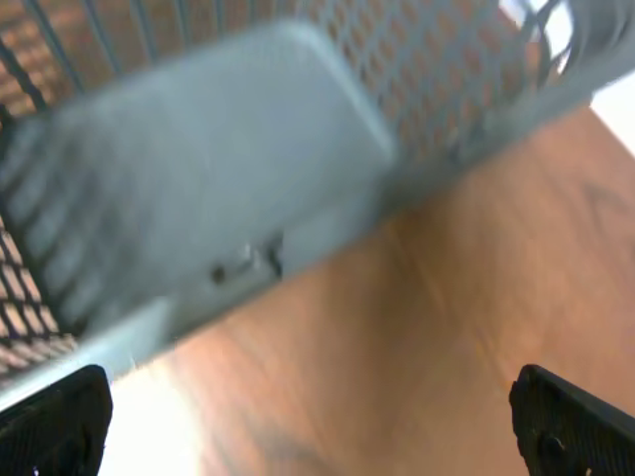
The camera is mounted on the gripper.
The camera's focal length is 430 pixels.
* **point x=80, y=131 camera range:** 16.2 in
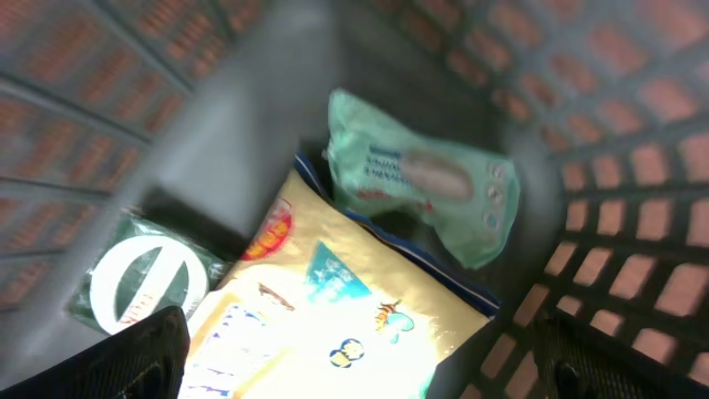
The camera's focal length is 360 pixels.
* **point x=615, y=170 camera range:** 7.1 in
